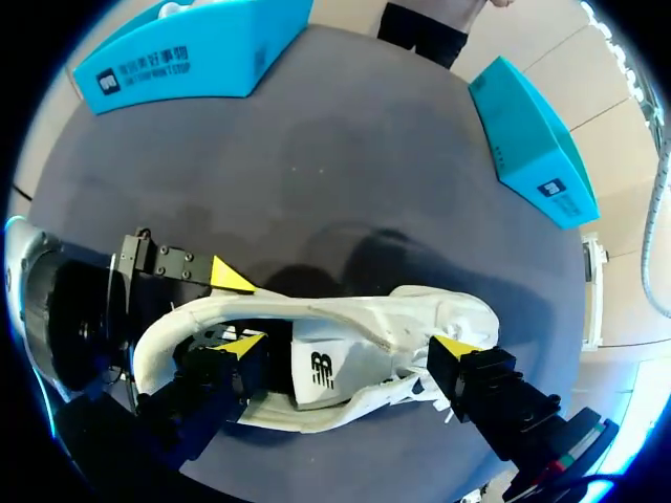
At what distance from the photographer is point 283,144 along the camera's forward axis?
0.206m

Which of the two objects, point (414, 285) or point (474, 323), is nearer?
point (474, 323)

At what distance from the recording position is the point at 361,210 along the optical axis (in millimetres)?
218

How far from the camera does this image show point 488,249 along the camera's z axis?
26.6cm

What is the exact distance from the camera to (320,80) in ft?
0.777

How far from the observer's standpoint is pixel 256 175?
192 millimetres

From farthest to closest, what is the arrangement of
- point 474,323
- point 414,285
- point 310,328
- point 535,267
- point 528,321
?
point 535,267, point 528,321, point 414,285, point 474,323, point 310,328

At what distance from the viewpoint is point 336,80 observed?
0.244 metres

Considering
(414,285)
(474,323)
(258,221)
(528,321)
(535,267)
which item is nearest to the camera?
(474,323)

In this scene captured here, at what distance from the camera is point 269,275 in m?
0.183

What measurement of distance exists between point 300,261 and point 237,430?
0.602 feet

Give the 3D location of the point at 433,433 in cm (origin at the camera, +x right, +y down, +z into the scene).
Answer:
(10.7, 22.3, 19.9)

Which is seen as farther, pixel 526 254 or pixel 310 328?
pixel 526 254

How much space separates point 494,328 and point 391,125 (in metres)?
0.272

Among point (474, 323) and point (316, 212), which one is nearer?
point (474, 323)

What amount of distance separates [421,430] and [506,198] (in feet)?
1.252

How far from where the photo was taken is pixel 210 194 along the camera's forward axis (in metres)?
0.176

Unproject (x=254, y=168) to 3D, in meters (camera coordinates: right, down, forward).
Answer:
(-0.095, -0.090, 0.193)

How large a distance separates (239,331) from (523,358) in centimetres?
42.4

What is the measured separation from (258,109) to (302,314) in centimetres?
24.4

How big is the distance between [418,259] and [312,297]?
0.117 m

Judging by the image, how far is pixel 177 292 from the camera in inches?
6.06

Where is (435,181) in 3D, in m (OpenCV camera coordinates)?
(0.110, -0.097, 0.255)
